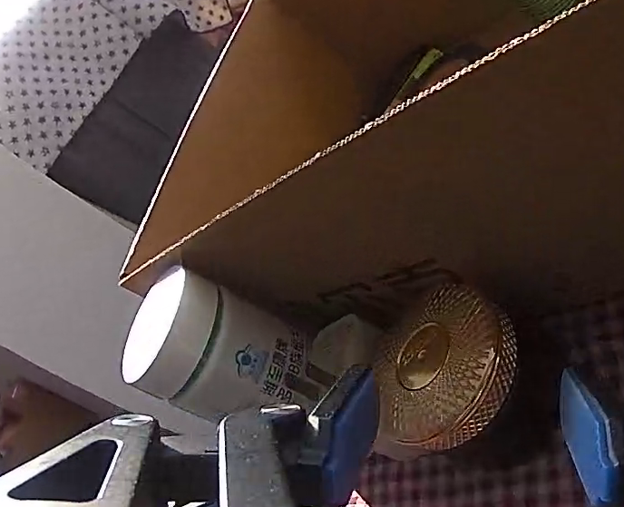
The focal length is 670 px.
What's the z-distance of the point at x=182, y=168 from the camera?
About 338 mm

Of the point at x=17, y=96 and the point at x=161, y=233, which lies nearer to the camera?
The point at x=161, y=233

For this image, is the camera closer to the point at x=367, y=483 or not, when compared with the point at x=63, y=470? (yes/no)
No

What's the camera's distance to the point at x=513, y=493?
About 210 mm

